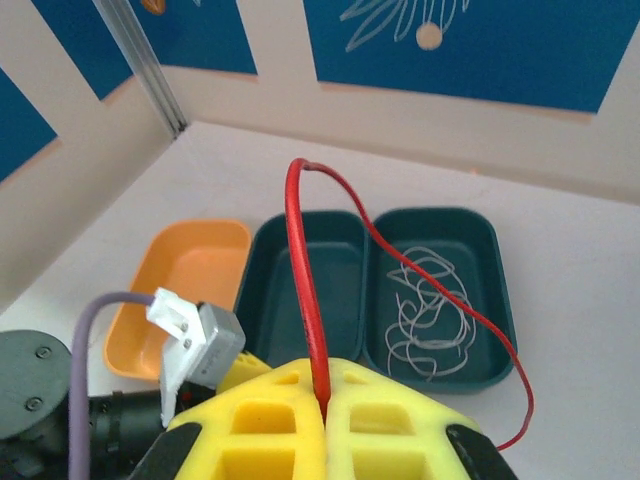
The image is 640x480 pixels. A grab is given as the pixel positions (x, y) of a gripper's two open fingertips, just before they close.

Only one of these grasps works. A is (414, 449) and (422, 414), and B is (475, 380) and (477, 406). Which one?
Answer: B

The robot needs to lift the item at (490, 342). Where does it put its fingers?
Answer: [[482, 361], [510, 328]]

